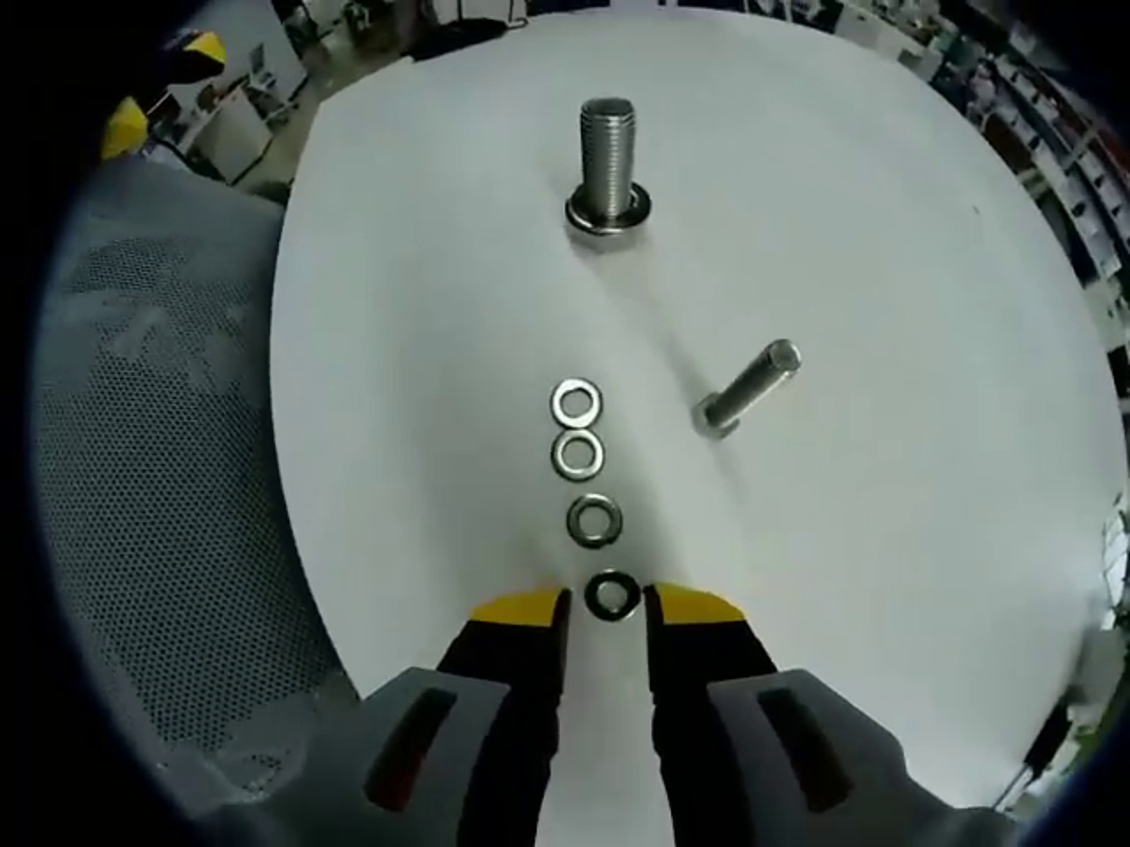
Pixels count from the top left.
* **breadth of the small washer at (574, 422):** 2cm
